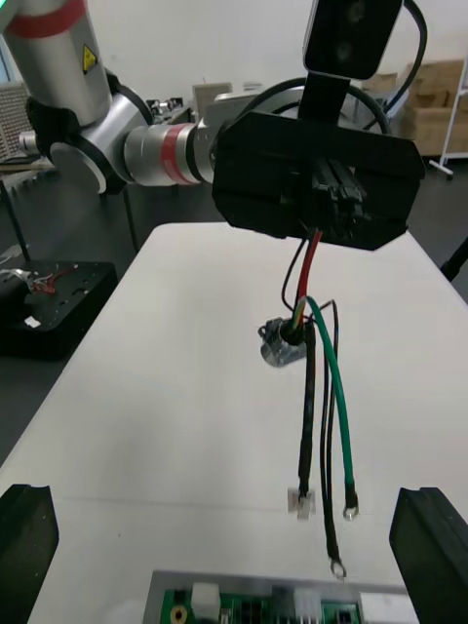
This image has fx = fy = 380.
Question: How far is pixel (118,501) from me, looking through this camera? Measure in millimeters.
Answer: Somewhere near 428 millimeters.

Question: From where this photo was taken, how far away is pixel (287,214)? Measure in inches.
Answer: Roughly 8.9 inches from the viewpoint.

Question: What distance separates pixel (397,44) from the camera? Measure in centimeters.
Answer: I'd estimate 383.7 centimeters.

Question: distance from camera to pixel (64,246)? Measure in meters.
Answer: I'd say 2.955 meters.

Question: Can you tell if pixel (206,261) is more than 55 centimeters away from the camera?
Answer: Yes.

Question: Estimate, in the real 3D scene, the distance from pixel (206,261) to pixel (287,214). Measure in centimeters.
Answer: Roughly 72.1 centimeters.

